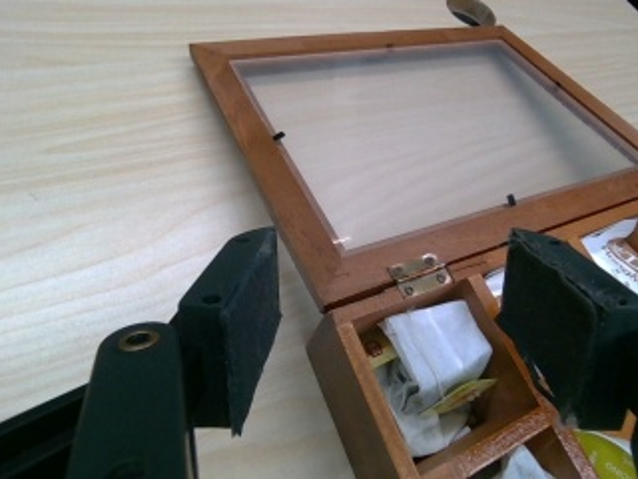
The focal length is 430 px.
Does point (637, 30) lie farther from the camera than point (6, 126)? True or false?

True

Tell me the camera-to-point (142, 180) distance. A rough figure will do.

Approximately 23 centimetres

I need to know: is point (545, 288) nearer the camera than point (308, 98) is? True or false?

True

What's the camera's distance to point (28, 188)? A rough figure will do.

Approximately 22 centimetres

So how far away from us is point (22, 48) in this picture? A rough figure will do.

Approximately 26 centimetres

